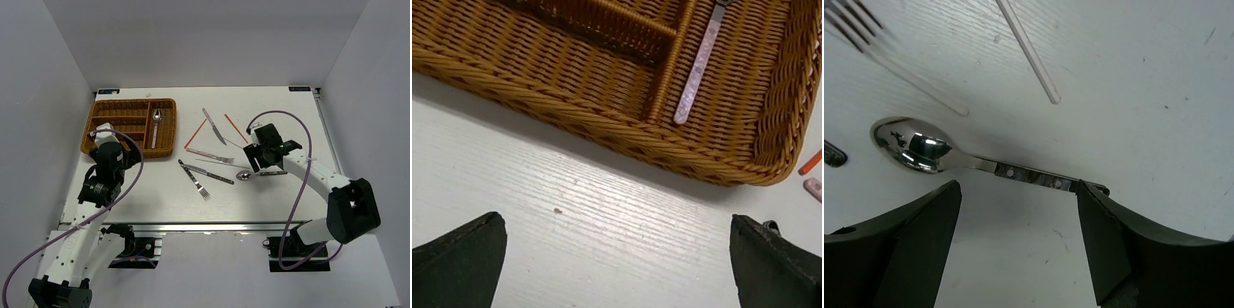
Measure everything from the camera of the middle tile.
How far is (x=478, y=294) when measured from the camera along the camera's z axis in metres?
0.12

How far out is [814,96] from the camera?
13.86 inches

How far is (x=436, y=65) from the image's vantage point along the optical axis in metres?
0.31

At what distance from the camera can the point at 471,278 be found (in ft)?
0.39

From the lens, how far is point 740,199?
0.38 meters

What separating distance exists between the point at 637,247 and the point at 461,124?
185mm

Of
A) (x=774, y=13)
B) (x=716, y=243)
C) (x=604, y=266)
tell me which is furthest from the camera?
(x=774, y=13)

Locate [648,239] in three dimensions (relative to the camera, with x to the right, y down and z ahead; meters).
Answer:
(0.027, 0.075, 0.354)

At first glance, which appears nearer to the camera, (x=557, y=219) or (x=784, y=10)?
(x=557, y=219)

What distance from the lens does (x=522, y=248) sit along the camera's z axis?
0.33 metres

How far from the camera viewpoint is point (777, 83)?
39.5 centimetres

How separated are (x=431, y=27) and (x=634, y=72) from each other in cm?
18.2

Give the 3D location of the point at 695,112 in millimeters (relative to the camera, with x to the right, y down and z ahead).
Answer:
(75, -40, 388)

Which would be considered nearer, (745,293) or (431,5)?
(745,293)

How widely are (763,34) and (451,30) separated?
30.4cm

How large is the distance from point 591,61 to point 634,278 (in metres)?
0.20

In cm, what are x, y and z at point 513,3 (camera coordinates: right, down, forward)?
(-9.4, -13.6, 37.8)

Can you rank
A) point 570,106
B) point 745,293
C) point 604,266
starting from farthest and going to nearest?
point 604,266 → point 570,106 → point 745,293

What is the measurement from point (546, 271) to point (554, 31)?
0.708ft

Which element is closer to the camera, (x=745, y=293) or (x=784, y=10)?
(x=745, y=293)

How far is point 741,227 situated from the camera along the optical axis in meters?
0.13

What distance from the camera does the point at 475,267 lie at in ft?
0.40

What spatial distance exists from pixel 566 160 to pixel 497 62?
0.346ft
